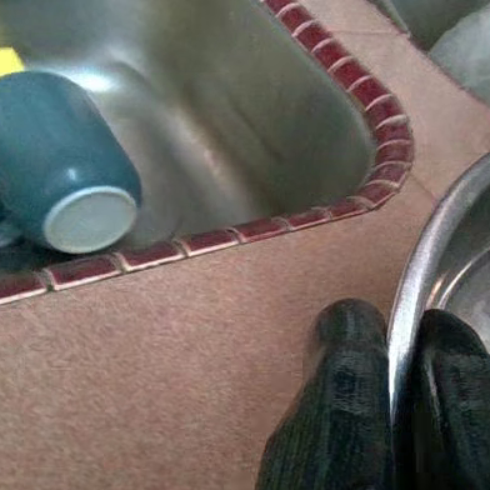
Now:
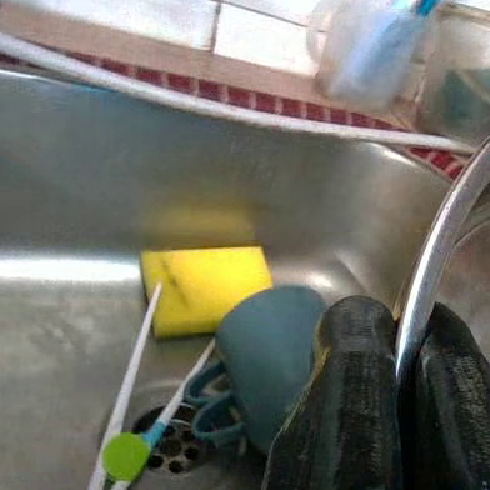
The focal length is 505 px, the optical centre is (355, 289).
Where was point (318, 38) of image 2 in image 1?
out of view
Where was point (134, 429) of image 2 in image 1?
out of view
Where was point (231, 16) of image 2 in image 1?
out of view
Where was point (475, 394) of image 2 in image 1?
on the gripper
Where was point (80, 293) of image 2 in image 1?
out of view
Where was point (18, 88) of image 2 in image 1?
out of view
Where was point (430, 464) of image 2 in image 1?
on the gripper
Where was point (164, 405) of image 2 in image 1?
out of view
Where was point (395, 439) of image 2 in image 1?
on the gripper
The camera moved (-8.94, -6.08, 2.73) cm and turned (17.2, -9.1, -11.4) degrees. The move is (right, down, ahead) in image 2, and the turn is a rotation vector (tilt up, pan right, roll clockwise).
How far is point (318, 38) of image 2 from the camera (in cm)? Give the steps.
Match in image 1: out of view, so can't triangulate
Depth by eye ≈ 38.5 cm
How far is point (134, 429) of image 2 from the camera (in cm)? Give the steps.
Match in image 1: out of view, so can't triangulate
Depth by eye ≈ 30.3 cm
